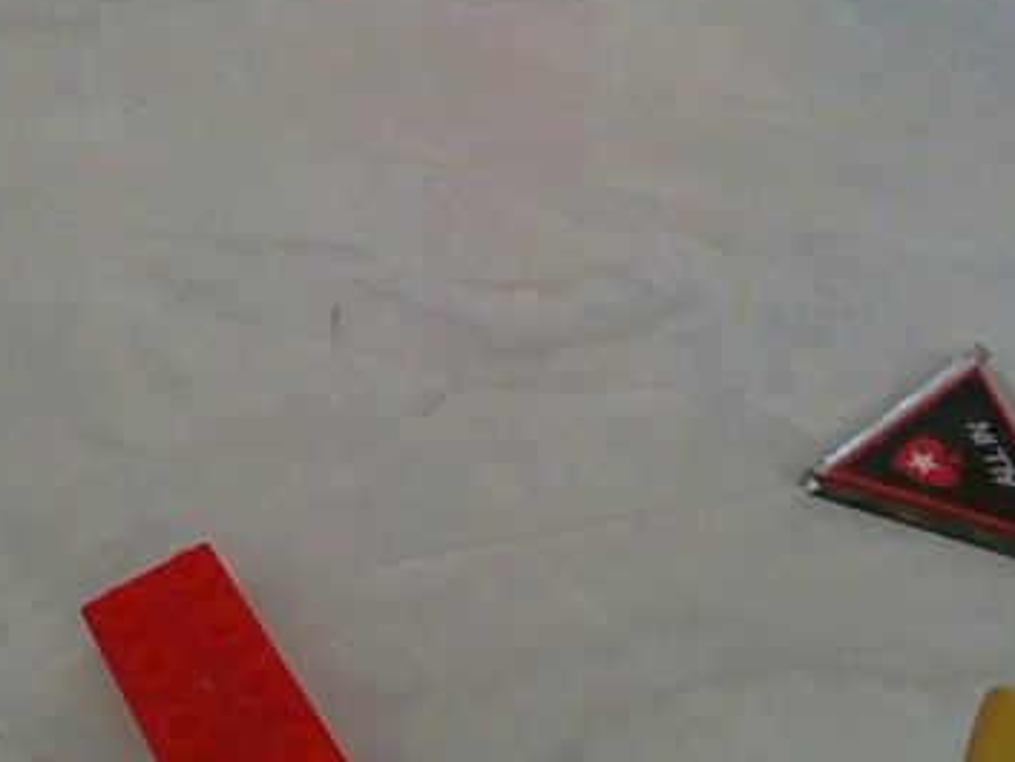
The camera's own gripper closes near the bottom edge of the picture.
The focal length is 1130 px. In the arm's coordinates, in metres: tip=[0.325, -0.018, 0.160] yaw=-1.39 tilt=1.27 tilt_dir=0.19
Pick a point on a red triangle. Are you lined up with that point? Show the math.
Red triangle: at (953, 467)
Going straight down, the gripper lands: below the picture
Error right in the picture ≈ 0.136 m
Error up in the picture ≈ 0.132 m
Picture right, in the arm's axes = (cos(yaw), sin(yaw)) = (cos(-1.39), sin(-1.39)) = (0.180, -0.984)
Picture up, in the arm's axes = (-sin(yaw), cos(yaw)) = (0.984, 0.180)
Move = error right * picture right + error up * picture up = 0.136 * (0.180, -0.984) + 0.132 * (0.984, 0.180) = (0.154, -0.110) m
Target = tip + move = (0.325, -0.018) + (0.154, -0.110) = (0.479, -0.128) m
Distance to move = sqrt(0.154^2 + (-0.110)^2) = 0.189 m
Lined up (within 0.02 m)? 0.189 >= 0.02, so no
